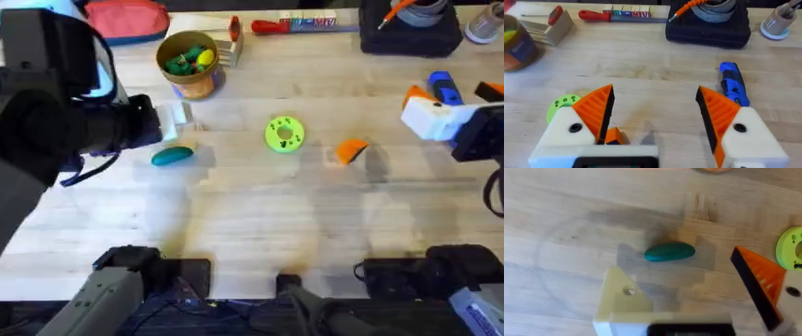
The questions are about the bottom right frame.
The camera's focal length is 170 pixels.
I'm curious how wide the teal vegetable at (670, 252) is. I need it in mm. The teal vegetable at (670, 252): about 33 mm.
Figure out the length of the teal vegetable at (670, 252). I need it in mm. Roughly 90 mm at its longest.
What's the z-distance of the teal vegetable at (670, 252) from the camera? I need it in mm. About 291 mm.
